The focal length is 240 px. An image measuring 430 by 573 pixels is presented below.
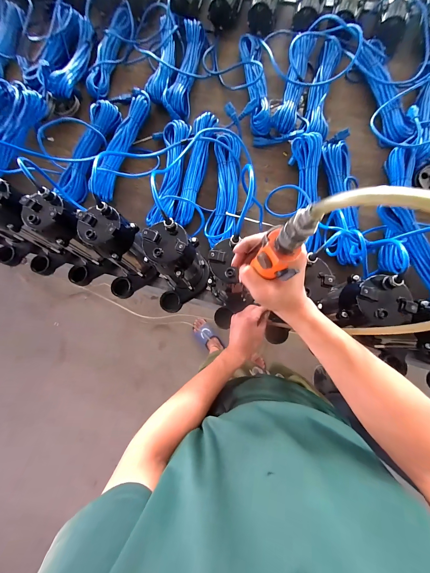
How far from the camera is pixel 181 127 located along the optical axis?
0.720 m

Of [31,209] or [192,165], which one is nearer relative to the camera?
[31,209]

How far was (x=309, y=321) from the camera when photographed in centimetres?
30.8

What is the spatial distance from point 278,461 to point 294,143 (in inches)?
28.62

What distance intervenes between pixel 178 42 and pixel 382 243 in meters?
0.953

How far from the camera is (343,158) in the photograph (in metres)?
0.663

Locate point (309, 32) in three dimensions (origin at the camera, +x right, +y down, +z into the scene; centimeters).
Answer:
(29.4, -78.9, 73.3)

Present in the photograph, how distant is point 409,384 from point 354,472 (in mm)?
121

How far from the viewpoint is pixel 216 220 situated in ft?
2.144

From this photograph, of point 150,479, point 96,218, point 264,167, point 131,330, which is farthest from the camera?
point 131,330

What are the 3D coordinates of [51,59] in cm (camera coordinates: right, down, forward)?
(-60.0, -83.1, 86.3)

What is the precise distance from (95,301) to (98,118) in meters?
0.952

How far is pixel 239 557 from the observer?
197 millimetres

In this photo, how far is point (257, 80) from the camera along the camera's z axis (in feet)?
2.400

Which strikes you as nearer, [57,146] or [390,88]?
[390,88]

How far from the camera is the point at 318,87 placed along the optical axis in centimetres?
70.8

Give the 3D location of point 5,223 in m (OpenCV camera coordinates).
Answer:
(-0.456, -0.138, 0.513)

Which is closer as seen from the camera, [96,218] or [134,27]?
[96,218]

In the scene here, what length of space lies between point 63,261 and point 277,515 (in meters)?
0.736

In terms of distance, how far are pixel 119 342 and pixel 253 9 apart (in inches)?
60.67

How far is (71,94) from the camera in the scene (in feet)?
2.633

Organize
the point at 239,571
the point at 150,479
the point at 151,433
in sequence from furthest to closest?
the point at 151,433 → the point at 150,479 → the point at 239,571

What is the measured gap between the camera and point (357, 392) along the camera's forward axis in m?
0.302
